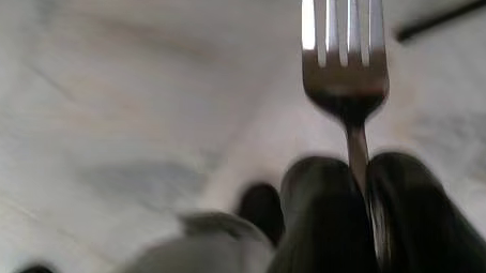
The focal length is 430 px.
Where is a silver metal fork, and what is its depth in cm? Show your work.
Location: (350, 87)
Endpoints: (303, 67), (386, 63)
Size in pixels = sqrt((386 - 303)^2 + (67 - 63)^2) = 83 px
Actual size ≈ 2.3 cm
Depth = focal length * actual size / size in pixels = 430 * 2.3 / 83 = 11.9 cm
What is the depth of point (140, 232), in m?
0.64
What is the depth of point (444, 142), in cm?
65.3
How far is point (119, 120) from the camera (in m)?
0.63
